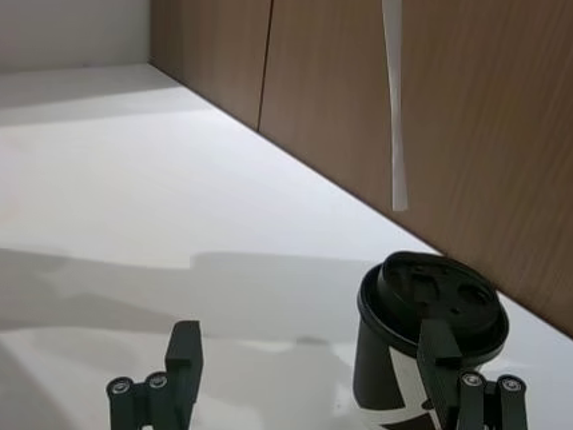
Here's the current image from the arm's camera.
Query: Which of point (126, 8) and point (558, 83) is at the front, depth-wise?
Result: point (558, 83)
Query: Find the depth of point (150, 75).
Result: 33.7 in
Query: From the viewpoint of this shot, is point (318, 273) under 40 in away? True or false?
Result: true
